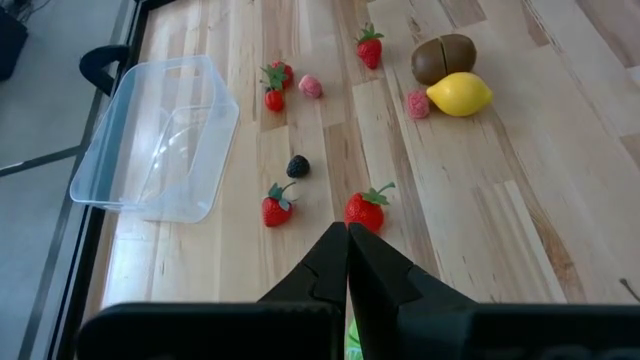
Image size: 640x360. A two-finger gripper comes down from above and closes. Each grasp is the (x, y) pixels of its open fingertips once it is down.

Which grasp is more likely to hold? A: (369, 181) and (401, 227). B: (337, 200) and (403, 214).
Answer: B

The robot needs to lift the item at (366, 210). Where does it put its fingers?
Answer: [[351, 184], [385, 248]]

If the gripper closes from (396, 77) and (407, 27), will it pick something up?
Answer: No

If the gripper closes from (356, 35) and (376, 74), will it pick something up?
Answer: Yes

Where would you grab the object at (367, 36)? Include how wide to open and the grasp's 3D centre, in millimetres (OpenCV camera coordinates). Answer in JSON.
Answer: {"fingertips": [[353, 51], [391, 49]], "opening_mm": 49, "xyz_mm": [61, -164, 400]}

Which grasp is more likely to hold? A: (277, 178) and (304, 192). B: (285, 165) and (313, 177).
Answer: B

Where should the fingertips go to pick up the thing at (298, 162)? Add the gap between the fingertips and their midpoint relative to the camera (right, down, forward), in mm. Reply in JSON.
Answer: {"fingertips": [[286, 163], [314, 176]], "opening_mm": 40, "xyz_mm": [-25, -14, 359]}

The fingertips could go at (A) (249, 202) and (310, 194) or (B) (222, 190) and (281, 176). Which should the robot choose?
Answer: A

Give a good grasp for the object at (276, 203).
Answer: [[258, 209], [300, 202]]

